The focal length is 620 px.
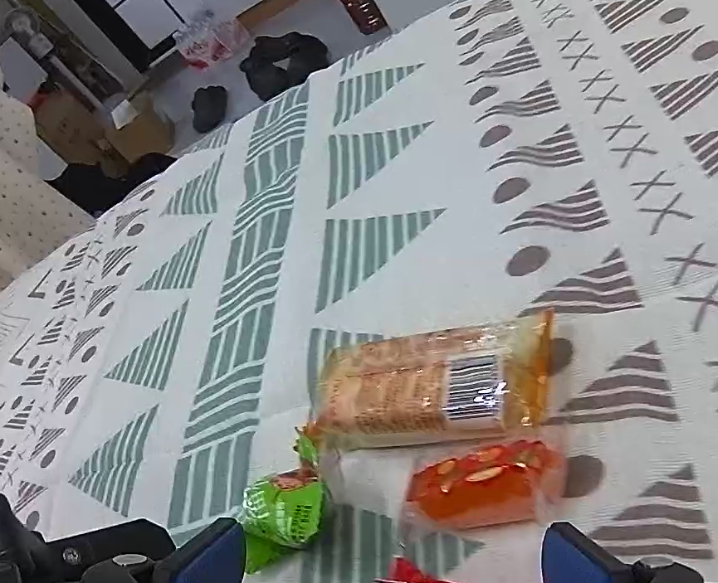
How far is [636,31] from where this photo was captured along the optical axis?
0.302m

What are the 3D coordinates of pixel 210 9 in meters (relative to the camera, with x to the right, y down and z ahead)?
(-0.659, -1.266, 2.500)

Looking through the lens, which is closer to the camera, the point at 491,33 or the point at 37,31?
the point at 491,33

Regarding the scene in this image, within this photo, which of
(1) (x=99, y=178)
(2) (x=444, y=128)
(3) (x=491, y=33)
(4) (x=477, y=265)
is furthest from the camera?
(1) (x=99, y=178)

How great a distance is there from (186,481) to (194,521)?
0.026 metres

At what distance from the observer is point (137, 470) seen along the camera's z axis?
306 mm

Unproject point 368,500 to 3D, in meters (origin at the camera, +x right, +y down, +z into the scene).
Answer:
(0.003, 0.076, 0.217)

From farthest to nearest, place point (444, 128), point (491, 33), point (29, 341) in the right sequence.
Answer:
point (29, 341) → point (491, 33) → point (444, 128)

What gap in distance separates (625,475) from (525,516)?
1.33 inches

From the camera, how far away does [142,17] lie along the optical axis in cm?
298.6

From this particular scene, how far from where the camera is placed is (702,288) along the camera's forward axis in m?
0.194

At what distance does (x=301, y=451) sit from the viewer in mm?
211

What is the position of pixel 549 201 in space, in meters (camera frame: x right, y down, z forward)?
(0.082, -0.040, 0.260)

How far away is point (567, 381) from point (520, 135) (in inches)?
5.81

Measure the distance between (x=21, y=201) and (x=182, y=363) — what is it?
73.4cm

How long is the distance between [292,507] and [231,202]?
29.4cm

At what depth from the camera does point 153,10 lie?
9.715 ft

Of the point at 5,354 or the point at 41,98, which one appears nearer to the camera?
the point at 5,354

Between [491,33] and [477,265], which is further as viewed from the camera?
[491,33]

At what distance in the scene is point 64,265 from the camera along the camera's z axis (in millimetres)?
598

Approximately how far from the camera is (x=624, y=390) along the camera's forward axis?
7.44 inches

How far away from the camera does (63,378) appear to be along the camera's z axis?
441 mm

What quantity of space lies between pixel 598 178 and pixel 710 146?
5.3 centimetres
